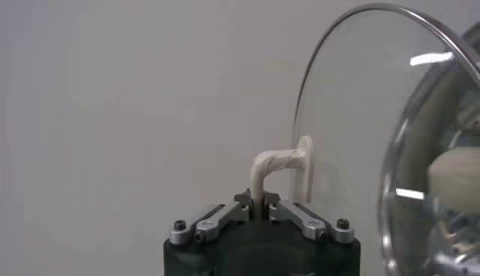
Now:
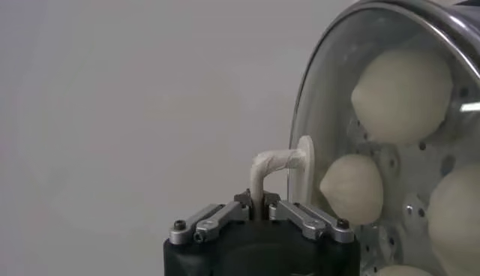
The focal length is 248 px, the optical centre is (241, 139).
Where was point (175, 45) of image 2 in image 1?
[280, 37]
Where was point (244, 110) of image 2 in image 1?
[330, 107]
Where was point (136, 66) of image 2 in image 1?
[242, 49]
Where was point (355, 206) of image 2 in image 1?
[459, 193]
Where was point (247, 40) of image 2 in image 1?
[345, 45]
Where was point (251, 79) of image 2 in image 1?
[342, 80]
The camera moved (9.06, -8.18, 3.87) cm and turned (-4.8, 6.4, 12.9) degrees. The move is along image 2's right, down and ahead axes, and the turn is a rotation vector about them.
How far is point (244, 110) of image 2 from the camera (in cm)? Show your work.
In image 1: (330, 107)
Lens distortion: small
Corrected for the turn = (330, 107) rotated by (4.8, -6.4, -12.9) degrees = (290, 71)
Disparity in x = 290 - 244 = 46 px
Pixels from centre = 290 - 241 = 49 px
Depth = (focal length * move right - pixels from centre * move ahead) / disparity = (248 * 9.06 - 49 * 3.87) / 46 = (2246.88 - 189.63) / 46 = 2057.25 / 46 = 44.7 cm
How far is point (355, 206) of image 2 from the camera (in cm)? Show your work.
In image 1: (459, 193)
Lens distortion: small
Corrected for the turn = (459, 193) rotated by (4.8, -6.4, -12.9) degrees = (417, 126)
Disparity in y = 126 - 206 = -80 px
Pixels from centre = 126 - 139 = -13 px
Depth = (focal length * move down - pixels from centre * move ahead) / disparity = (248 * (-8.18) - (-13) * 3.87) / (-80) = (-2028.64 - (-50.31)) / (-80) = -1978.33 / (-80) = 24.7 cm
